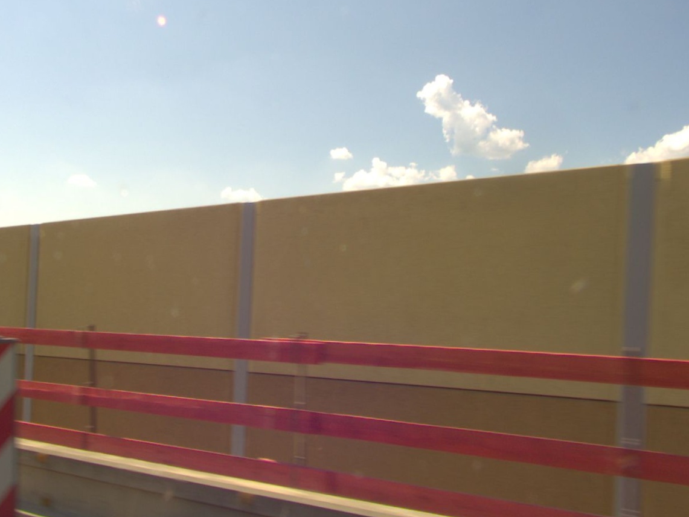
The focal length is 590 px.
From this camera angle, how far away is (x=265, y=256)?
8730 millimetres

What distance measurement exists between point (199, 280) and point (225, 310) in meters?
0.67

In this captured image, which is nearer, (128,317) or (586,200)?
(586,200)

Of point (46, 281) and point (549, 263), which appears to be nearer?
point (549, 263)

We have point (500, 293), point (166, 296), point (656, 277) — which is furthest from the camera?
point (166, 296)

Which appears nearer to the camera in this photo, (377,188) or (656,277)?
(656,277)

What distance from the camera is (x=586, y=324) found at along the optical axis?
7.03 metres

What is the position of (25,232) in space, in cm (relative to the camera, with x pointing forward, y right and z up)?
(1100, -632, 50)

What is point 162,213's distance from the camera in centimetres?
958

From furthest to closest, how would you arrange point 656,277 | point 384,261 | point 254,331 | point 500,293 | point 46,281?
point 46,281
point 254,331
point 384,261
point 500,293
point 656,277

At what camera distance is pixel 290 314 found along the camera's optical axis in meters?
8.51

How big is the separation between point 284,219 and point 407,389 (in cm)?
289

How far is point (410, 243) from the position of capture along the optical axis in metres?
7.86

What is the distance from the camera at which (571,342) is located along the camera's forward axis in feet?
23.2

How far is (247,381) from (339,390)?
1.52m

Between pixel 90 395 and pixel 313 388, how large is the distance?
456 centimetres

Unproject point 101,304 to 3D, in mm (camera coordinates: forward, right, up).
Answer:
(10061, -4325, -775)

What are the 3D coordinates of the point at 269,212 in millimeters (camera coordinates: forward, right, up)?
(8739, -1128, 660)

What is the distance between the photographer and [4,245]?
11.3 meters

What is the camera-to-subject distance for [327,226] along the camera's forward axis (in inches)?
329

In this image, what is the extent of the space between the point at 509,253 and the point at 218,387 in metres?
4.59

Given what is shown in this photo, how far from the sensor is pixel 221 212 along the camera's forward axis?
29.8 ft

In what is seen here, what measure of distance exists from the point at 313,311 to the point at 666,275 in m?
4.13
